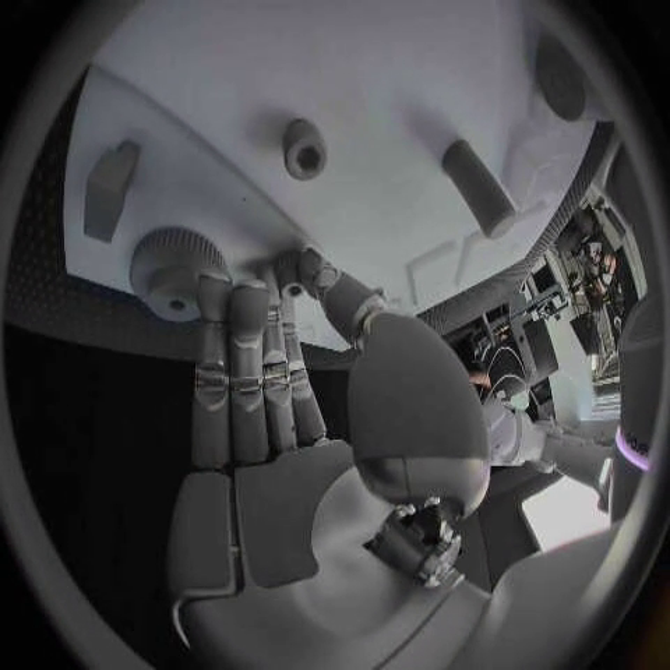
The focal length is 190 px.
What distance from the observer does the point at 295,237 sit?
4.10 inches

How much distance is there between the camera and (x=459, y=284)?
0.216m

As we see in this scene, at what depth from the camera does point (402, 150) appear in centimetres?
6.1

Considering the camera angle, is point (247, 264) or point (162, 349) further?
point (162, 349)

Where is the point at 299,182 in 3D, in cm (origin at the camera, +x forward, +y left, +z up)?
(6.5, 1.2, 4.9)

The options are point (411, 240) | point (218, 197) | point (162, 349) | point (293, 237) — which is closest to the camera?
point (218, 197)

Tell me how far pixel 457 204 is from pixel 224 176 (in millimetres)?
134

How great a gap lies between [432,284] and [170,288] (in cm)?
23.5

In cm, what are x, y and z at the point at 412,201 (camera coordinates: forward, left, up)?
(8.9, -4.6, 5.9)

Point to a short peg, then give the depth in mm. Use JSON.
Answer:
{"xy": [306, 147], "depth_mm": 43}

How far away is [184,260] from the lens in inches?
2.91

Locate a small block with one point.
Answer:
(110, 183)

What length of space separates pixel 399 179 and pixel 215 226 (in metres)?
0.093

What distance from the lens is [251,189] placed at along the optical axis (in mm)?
71

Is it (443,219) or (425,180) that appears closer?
(425,180)

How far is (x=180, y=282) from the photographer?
0.076 m

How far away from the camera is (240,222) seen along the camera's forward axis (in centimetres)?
8.3

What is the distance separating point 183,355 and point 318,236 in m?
0.214

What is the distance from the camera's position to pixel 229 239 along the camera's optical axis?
0.089 m
